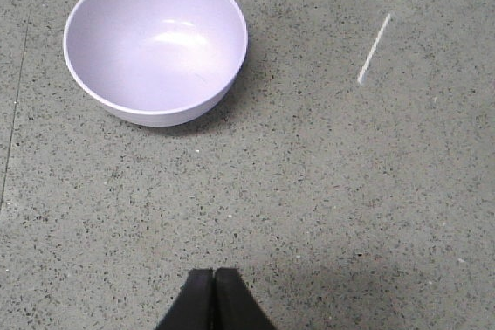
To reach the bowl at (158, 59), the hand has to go left.
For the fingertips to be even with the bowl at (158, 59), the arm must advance 27.8 centimetres.
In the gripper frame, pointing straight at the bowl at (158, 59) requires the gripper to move up.
